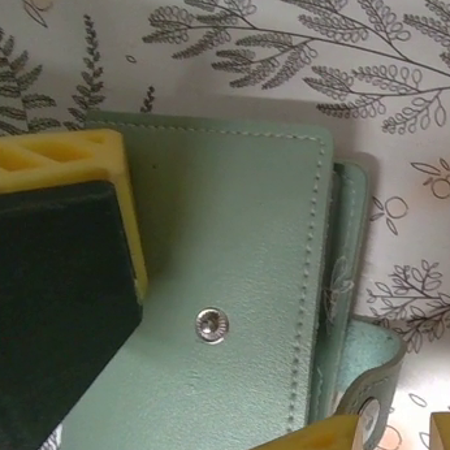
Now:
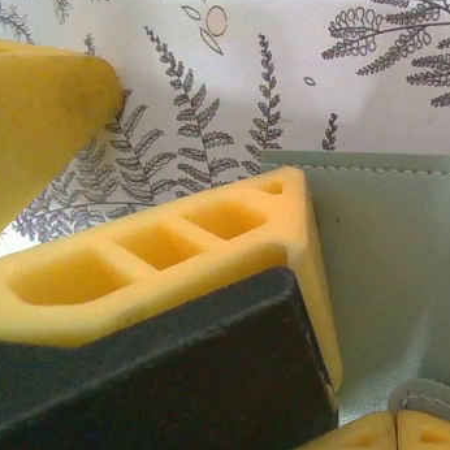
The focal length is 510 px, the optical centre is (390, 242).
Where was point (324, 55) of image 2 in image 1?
[144, 39]
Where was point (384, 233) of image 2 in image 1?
[189, 174]
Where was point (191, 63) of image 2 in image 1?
[13, 30]
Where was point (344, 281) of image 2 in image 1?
[156, 212]
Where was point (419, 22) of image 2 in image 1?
[222, 24]
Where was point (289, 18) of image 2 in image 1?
[113, 6]
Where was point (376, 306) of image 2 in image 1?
[182, 230]
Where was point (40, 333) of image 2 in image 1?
out of view
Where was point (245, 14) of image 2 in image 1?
out of view
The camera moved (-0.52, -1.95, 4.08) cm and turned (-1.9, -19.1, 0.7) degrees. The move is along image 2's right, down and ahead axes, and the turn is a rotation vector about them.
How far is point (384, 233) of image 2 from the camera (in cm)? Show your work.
Match in image 1: (189, 174)
Lens distortion: small
With the camera's turn undone = (189, 174) rotated by (1.9, 19.1, -0.7) degrees = (367, 163)
Disparity in y = 163 - 233 = -70 px
Pixels from centre = 163 - 242 = -79 px
Depth = (focal length × move down - pixels from centre × move ahead) / disparity = (510 × (-1.95) - (-79) × 4.08) / (-70) = (-994.5 - (-322.32)) / (-70) = -672.18 / (-70) = 9.6 cm
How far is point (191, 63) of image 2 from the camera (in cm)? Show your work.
Match in image 1: (13, 30)
Lens distortion: too large to triangulate
Depth by eye ≈ 13.4 cm
